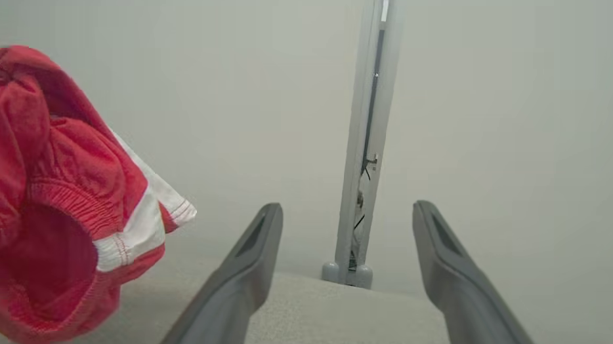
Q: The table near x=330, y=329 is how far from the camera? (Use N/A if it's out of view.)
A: ~33.7 centimetres.
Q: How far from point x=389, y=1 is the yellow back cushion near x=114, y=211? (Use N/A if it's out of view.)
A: N/A
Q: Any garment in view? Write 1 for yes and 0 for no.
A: 1
